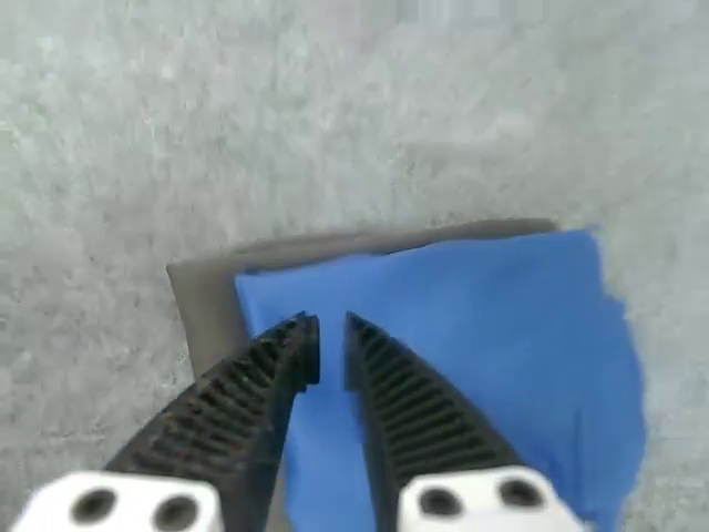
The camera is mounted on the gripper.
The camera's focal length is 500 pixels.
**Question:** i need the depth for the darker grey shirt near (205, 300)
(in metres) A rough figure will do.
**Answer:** 0.22 metres

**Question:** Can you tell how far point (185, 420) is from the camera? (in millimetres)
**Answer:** 93 millimetres

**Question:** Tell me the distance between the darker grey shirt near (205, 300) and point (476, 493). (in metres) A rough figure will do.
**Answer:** 0.17 metres

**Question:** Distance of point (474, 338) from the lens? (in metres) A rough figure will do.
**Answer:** 0.20 metres

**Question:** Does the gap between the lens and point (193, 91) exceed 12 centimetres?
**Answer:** yes

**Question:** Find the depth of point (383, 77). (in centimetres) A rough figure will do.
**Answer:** 25 centimetres

